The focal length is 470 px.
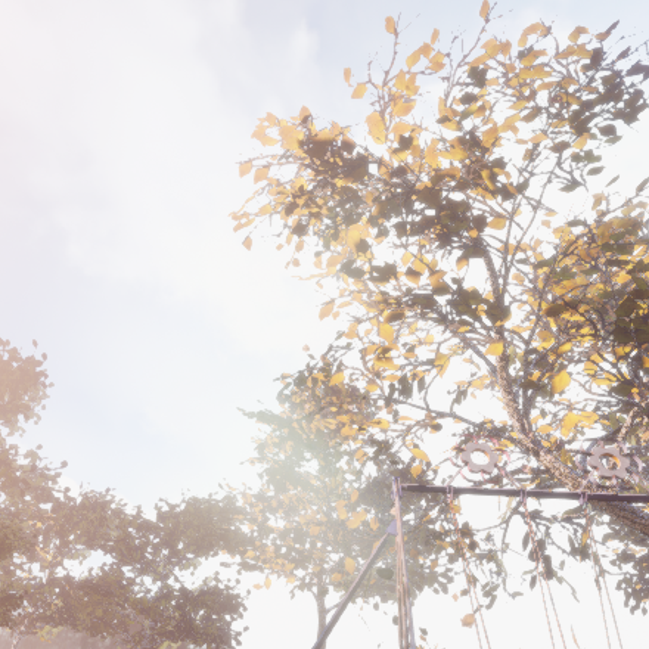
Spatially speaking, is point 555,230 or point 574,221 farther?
point 555,230

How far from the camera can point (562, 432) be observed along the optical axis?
95.9ft

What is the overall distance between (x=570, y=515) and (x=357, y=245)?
698 inches

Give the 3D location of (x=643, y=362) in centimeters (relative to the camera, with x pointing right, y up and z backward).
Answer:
(1218, -165, -1988)

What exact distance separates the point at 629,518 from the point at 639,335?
766cm

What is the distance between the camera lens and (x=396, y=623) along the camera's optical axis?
14.5 metres

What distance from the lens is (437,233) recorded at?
862 inches

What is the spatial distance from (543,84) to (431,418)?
481 inches

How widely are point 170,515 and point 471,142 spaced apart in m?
36.5

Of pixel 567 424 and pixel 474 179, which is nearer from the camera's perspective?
pixel 474 179

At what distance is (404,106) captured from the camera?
20.9 m

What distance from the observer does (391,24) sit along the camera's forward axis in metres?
19.1

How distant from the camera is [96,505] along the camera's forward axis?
44114 mm

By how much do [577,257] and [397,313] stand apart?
838 cm

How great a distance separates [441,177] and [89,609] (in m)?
41.4

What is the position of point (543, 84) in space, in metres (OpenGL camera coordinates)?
(7.22, 7.94, -18.14)

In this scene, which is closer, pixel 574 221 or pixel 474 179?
pixel 574 221

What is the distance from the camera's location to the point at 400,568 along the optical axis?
855 centimetres

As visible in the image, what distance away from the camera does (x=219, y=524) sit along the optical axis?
4323cm

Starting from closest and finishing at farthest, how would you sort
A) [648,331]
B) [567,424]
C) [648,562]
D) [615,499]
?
[615,499], [648,331], [567,424], [648,562]

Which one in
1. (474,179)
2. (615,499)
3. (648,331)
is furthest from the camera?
(474,179)

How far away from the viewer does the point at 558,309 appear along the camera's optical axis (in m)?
19.0

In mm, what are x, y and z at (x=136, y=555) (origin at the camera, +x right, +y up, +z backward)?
(-16464, -20172, -37418)
